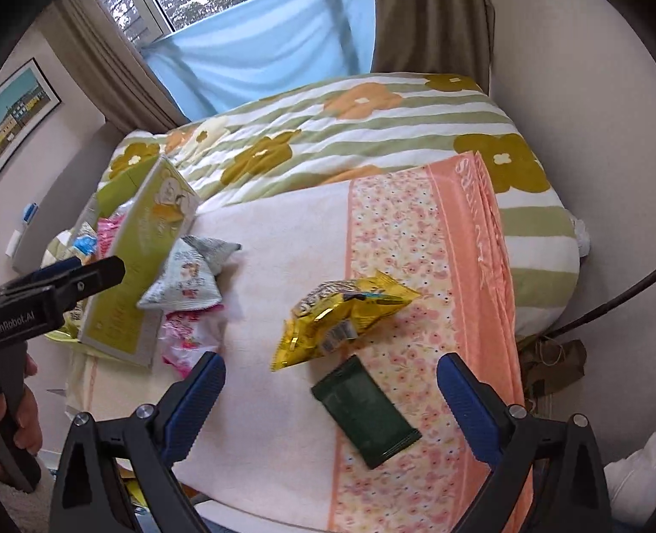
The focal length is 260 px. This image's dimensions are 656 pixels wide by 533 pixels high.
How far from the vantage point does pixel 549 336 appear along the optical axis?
1.488 ft

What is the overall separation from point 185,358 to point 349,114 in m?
0.823

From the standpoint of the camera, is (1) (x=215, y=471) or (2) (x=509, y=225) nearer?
(1) (x=215, y=471)

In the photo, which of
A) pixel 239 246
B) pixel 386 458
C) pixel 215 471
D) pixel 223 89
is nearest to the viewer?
pixel 386 458

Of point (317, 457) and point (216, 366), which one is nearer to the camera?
point (216, 366)

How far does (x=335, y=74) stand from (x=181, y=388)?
1.485 meters

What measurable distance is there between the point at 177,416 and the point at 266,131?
970mm

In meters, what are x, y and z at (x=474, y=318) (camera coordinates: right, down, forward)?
(0.134, 0.045, 0.208)

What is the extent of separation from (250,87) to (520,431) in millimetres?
1610

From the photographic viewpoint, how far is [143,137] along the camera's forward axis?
103.6 centimetres

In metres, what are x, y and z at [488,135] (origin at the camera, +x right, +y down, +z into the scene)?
(0.431, -0.362, 0.544)

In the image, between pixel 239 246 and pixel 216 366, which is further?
pixel 239 246

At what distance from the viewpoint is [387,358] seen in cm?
21.3

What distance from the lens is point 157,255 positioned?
0.303 m

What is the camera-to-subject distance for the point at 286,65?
1064 millimetres

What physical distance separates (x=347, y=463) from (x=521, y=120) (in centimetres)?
114.7

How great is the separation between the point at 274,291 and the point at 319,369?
10.0cm

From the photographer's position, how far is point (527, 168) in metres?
0.452

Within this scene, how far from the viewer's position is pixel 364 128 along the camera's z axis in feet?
2.255

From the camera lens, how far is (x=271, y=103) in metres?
0.942

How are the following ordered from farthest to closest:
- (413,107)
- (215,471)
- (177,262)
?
(413,107), (177,262), (215,471)

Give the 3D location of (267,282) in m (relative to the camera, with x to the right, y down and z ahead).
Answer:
(-0.068, 0.018, 0.288)

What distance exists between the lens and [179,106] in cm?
116.7
